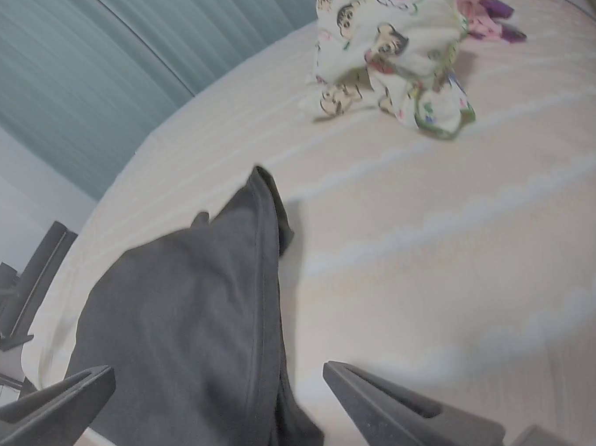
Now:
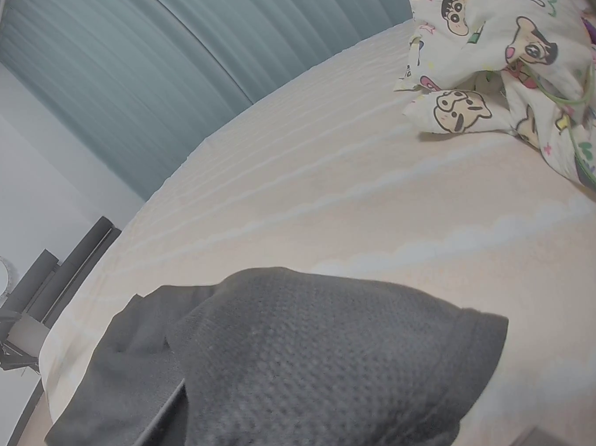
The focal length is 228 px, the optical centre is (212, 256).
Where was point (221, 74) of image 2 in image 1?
[163, 70]
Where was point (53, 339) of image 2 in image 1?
[36, 335]
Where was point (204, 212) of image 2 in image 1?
[160, 196]
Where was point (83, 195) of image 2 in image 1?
[34, 202]
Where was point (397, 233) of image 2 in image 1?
[288, 183]
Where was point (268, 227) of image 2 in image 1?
[210, 197]
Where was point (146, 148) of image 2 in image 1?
[93, 148]
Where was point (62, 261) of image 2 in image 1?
[21, 271]
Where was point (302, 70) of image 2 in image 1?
[240, 62]
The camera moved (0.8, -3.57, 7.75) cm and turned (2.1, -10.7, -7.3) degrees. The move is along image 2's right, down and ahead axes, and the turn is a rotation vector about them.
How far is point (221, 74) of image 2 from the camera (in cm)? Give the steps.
In image 1: (163, 70)
Lens distortion: too large to triangulate
Estimated depth ≈ 121.7 cm
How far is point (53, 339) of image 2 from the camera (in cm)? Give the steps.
In image 1: (36, 335)
Lens distortion: too large to triangulate
Estimated depth ≈ 53.3 cm
